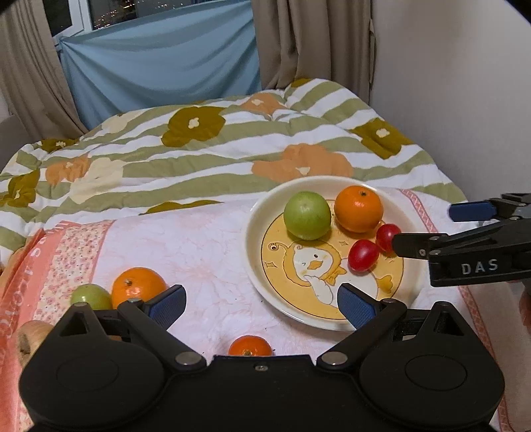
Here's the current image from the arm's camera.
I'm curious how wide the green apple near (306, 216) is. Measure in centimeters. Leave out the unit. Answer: 5.2
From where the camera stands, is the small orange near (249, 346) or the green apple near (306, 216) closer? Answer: small orange
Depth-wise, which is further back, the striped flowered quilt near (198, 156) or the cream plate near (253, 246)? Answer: striped flowered quilt
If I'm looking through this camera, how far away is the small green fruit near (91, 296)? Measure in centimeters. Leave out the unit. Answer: 19.5
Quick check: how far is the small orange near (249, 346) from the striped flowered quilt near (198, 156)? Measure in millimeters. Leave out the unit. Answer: 668
